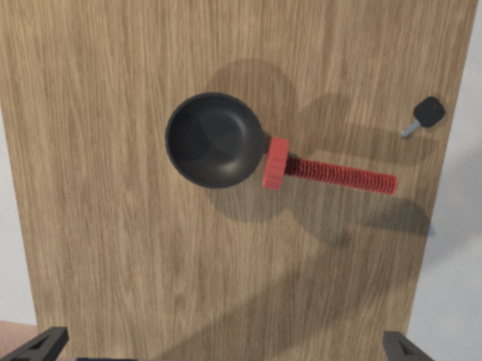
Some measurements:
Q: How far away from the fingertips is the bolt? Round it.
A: 28 cm from the fingertips.
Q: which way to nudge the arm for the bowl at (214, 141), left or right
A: Going by the photo, left.
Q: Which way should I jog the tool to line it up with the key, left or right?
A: Hmm, right.
